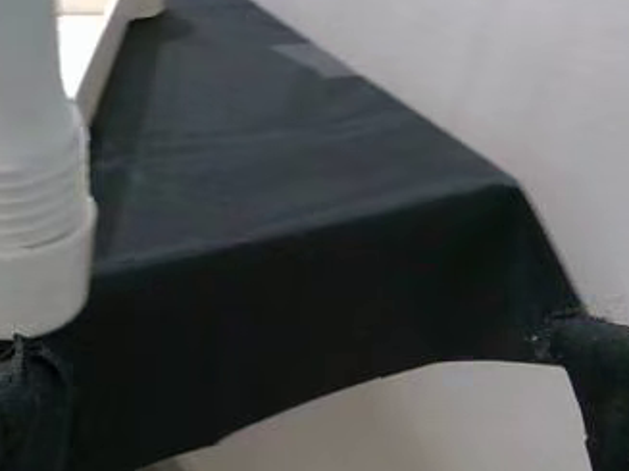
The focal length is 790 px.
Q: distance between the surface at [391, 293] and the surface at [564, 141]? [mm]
~198 mm
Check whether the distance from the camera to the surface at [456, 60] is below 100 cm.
Yep.
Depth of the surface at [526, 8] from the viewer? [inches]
Around 20.0 in.
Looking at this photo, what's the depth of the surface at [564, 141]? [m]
About 0.506 m.
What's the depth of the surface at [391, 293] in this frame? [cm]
Approximately 37.3 cm.
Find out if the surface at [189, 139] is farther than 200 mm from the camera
Yep.
